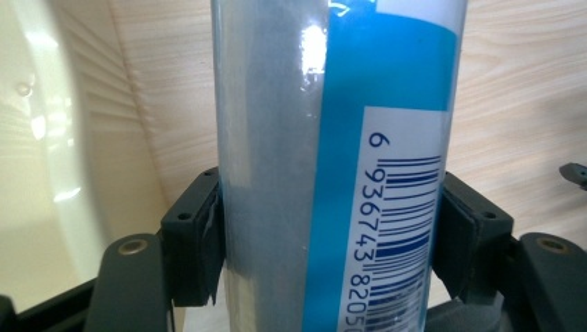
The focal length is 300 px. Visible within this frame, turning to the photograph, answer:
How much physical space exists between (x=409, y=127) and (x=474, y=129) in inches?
11.62

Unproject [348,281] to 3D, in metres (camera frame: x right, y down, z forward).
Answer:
(0.012, 0.025, 0.066)

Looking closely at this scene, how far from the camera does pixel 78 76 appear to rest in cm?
10.3

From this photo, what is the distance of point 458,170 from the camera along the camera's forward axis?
309 millimetres

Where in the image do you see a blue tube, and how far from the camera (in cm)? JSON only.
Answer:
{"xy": [339, 139], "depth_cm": 6.0}

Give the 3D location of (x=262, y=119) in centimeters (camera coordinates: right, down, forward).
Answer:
(-0.7, -1.0, 6.3)

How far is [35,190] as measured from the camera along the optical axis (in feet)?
0.726

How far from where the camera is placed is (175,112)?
0.780ft

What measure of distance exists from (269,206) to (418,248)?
37mm

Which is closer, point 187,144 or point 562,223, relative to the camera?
point 187,144

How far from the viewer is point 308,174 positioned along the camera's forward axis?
6.2cm

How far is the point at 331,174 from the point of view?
61 millimetres

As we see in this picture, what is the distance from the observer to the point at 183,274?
71mm

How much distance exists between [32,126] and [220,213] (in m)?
0.218

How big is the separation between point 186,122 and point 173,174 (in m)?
0.044

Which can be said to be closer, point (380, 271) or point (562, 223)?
point (380, 271)

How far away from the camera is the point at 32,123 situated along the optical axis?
0.705ft

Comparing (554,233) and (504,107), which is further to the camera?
(554,233)
